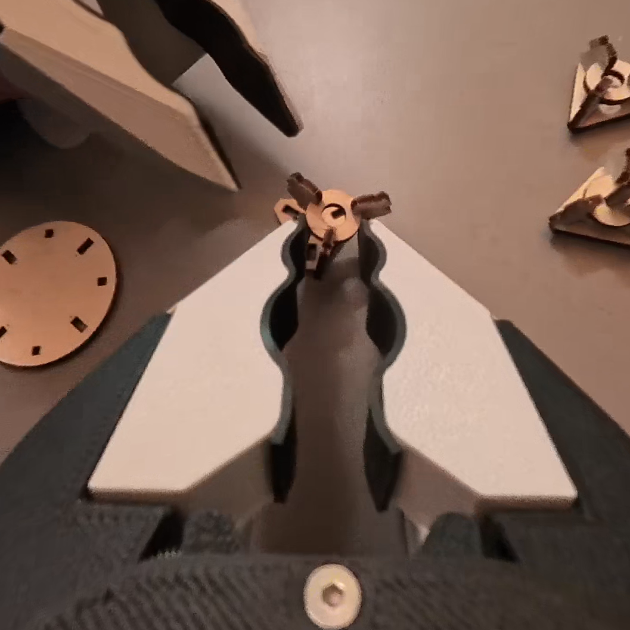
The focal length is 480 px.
The slotted round wooden disc at (43, 302) or the point at (299, 518): which one is farther away from the camera?
=> slotted round wooden disc at (43, 302)
depth of the small wooden assembly at (333, 214)
In mm, please. Roughly is fine. Number only.
=> 150
The point at (624, 244) — depth? In mm, please. Roughly is fine. Number only.
=> 146
What's the camera depth reading for the point at (480, 242)? In mm, please. Roughly is fine. Number only.
=> 157
